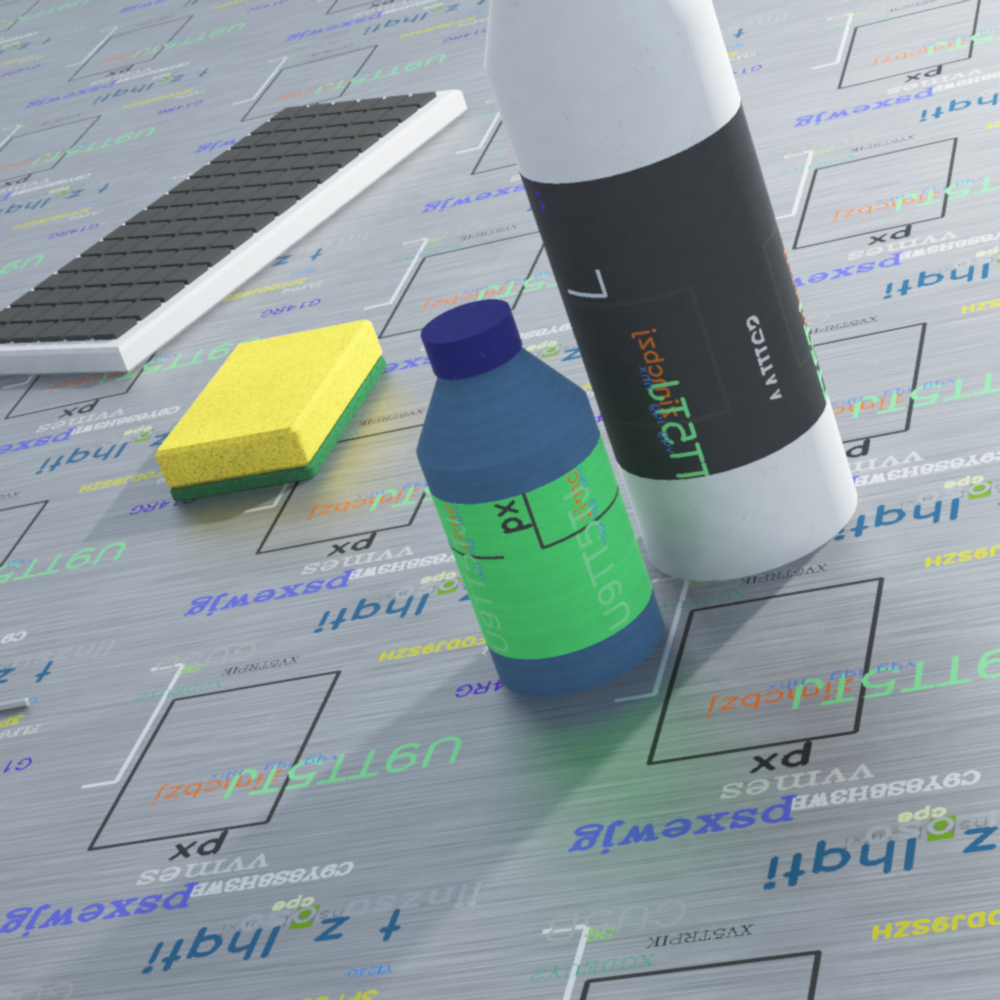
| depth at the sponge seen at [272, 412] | 1.113m |
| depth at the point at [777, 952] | 0.719m |
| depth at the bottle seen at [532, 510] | 0.848m |
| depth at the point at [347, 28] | 1.731m |
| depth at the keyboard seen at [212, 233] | 1.379m |
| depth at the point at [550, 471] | 0.845m |
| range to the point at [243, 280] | 1.345m |
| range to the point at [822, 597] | 0.881m |
